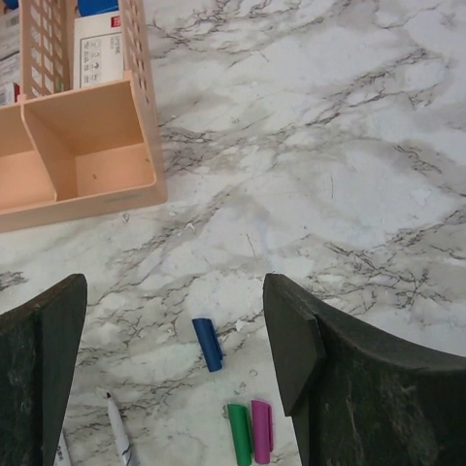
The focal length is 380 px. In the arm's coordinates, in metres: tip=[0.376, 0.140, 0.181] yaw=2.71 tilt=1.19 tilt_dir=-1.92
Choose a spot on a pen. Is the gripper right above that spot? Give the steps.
Pen: pixel (122, 442)
Where the gripper would land: (217, 317)
Offset right in the picture ≈ -0.073 m
Offset up in the picture ≈ -0.091 m
Picture right, in the arm's axes = (cos(yaw), sin(yaw)) = (cos(2.71), sin(2.71)) = (-0.908, 0.418)
Picture up, in the arm's axes = (-sin(yaw), cos(yaw)) = (-0.418, -0.908)
Move = offset right × picture right + offset up × picture up = -0.073 × (-0.908, 0.418) + (-0.091) × (-0.418, -0.908) = (0.104, 0.052) m
Target = tip + move = (0.376, 0.140) + (0.104, 0.052) = (0.480, 0.192) m
Length of the move = √(0.104² + 0.052²) = 0.116 m
Lined up (within 0.02 m)? 0.116 ≥ 0.02, so no
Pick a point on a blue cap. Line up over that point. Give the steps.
Blue cap: pixel (204, 327)
Where the gripper would land: (217, 317)
Offset right in the picture ≈ -0.010 m
Offset up in the picture ≈ -0.008 m
Picture right, in the arm's axes = (cos(yaw), sin(yaw)) = (cos(2.71), sin(2.71)) = (-0.908, 0.418)
Picture up, in the arm's axes = (-sin(yaw), cos(yaw)) = (-0.418, -0.908)
Move = offset right × picture right + offset up × picture up = -0.010 × (-0.908, 0.418) + (-0.008) × (-0.418, -0.908) = (0.012, 0.003) m
Target = tip + move = (0.376, 0.140) + (0.012, 0.003) = (0.388, 0.143) m
Length of the move = √(0.012² + 0.003²) = 0.012 m
Lined up before moving (within 0.02 m)? 0.012 < 0.02, so yes
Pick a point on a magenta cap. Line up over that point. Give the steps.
Magenta cap: pixel (262, 410)
Where the gripper would land: (217, 317)
Offset right in the picture ≈ 0.031 m
Offset up in the picture ≈ -0.067 m
Picture right, in the arm's axes = (cos(yaw), sin(yaw)) = (cos(2.71), sin(2.71)) = (-0.908, 0.418)
Picture up, in the arm's axes = (-sin(yaw), cos(yaw)) = (-0.418, -0.908)
Move = offset right × picture right + offset up × picture up = 0.031 × (-0.908, 0.418) + (-0.067) × (-0.418, -0.908) = (0.000, 0.074) m
Target = tip + move = (0.376, 0.140) + (0.000, 0.074) = (0.376, 0.214) m
Length of the move = √(0.000² + 0.074²) = 0.074 m
Lined up before moving (within 0.02 m)? 0.074 ≥ 0.02, so no
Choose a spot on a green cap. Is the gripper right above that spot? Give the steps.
Green cap: pixel (239, 412)
Where the gripper would land: (217, 317)
Offset right in the picture ≈ 0.014 m
Offset up in the picture ≈ -0.068 m
Picture right, in the arm's axes = (cos(yaw), sin(yaw)) = (cos(2.71), sin(2.71)) = (-0.908, 0.418)
Picture up, in the arm's axes = (-sin(yaw), cos(yaw)) = (-0.418, -0.908)
Move = offset right × picture right + offset up × picture up = 0.014 × (-0.908, 0.418) + (-0.068) × (-0.418, -0.908) = (0.016, 0.068) m
Target = tip + move = (0.376, 0.140) + (0.016, 0.068) = (0.392, 0.208) m
Length of the move = √(0.016² + 0.068²) = 0.070 m
Lined up (within 0.02 m)? 0.070 ≥ 0.02, so no
